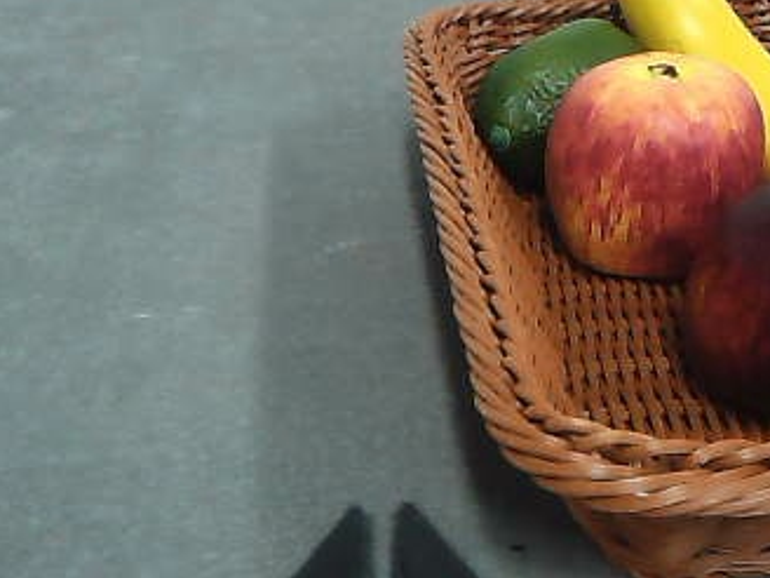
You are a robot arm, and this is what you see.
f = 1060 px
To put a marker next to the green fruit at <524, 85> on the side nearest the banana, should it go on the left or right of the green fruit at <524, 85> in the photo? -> Right.
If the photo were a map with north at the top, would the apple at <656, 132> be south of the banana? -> Yes.
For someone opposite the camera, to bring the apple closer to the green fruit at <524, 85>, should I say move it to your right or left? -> Right.
